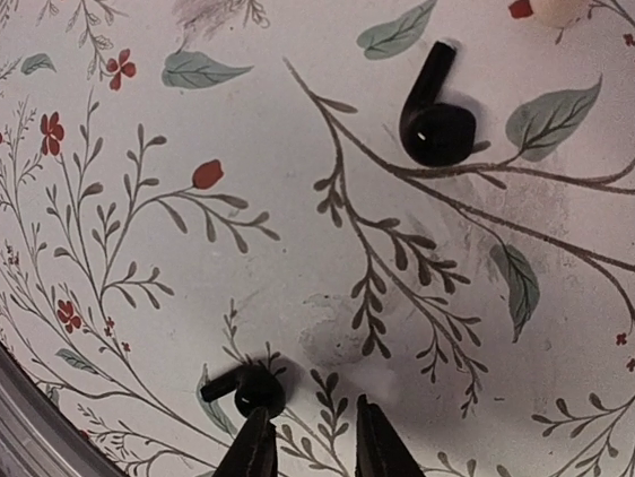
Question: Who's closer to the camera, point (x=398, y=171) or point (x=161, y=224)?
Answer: point (x=398, y=171)

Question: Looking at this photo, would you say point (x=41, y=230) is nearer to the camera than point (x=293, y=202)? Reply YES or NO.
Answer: NO

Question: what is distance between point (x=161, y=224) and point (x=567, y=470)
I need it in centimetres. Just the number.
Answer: 15.7

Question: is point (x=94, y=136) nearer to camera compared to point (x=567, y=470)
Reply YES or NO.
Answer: NO

